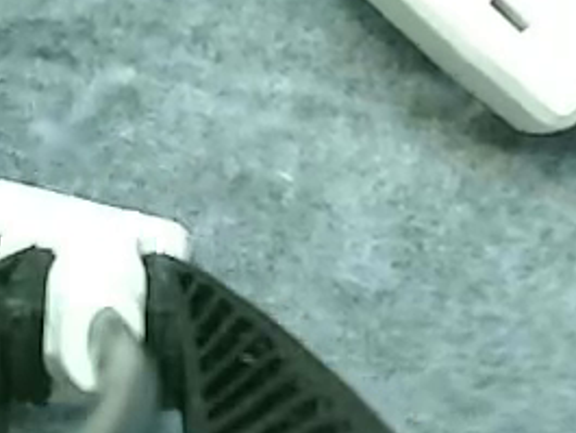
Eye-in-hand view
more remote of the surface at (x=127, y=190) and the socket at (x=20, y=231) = the surface at (x=127, y=190)
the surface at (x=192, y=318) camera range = 119 millimeters
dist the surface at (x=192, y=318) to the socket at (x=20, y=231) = 36 millimeters
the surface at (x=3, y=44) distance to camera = 168 millimeters
